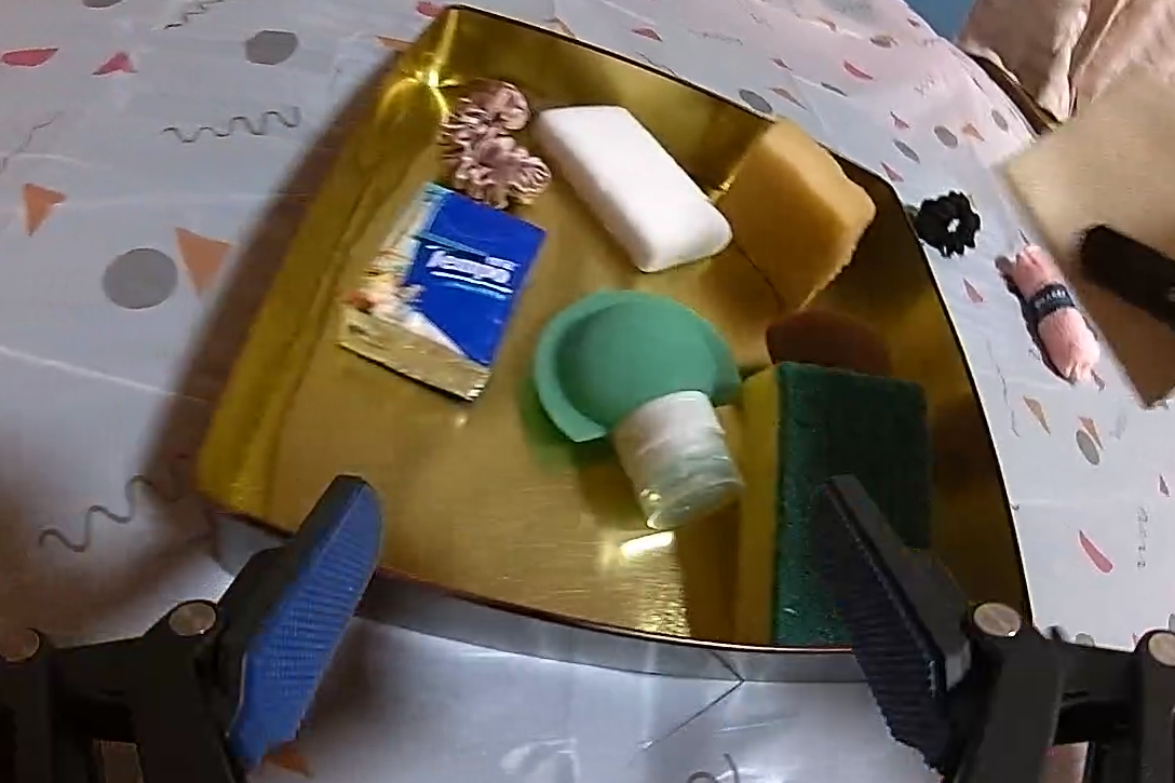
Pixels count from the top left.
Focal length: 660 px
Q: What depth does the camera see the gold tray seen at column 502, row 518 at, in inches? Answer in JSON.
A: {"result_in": 8.1}
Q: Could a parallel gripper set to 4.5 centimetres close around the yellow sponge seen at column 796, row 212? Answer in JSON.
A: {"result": false}
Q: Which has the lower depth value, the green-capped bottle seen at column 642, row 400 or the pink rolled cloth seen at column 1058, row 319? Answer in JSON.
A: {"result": "green-capped bottle"}
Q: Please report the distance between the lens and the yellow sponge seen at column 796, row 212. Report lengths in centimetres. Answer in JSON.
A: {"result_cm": 31.5}
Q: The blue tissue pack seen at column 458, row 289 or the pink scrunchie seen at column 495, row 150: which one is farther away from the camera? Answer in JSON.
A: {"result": "pink scrunchie"}
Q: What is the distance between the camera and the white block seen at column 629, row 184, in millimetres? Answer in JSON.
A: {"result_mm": 302}
